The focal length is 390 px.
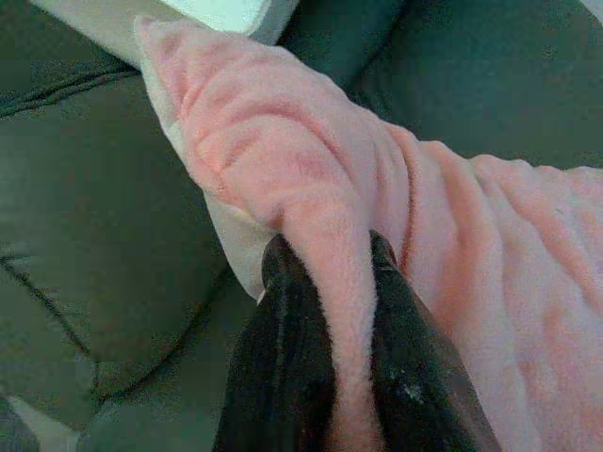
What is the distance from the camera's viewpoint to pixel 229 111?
10.1 centimetres

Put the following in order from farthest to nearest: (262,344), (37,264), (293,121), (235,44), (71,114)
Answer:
1. (71,114)
2. (37,264)
3. (235,44)
4. (293,121)
5. (262,344)

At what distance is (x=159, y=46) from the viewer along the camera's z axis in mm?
126

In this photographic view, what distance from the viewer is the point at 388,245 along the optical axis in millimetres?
86

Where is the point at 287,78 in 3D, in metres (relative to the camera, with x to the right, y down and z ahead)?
(-0.005, -0.044, 0.112)

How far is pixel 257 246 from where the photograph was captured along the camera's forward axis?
0.323 ft

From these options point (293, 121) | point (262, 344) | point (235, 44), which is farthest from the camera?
point (235, 44)

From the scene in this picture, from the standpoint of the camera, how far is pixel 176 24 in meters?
0.13

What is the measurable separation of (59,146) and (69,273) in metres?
0.11

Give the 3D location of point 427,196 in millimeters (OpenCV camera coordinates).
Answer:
(39, -10, 122)

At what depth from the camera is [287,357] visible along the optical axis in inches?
2.26

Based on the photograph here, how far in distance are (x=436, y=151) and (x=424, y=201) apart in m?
0.03

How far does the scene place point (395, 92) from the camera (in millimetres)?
679

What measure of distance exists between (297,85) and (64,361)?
298 millimetres

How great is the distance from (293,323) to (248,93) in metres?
0.07

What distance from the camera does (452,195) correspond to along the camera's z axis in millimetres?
132

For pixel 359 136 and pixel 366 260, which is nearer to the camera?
pixel 366 260

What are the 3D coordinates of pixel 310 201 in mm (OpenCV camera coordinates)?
(1, -5, 76)

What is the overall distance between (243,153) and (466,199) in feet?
0.26

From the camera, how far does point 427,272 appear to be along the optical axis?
0.355 feet

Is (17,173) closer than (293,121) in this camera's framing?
No

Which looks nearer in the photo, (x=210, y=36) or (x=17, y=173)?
(x=210, y=36)
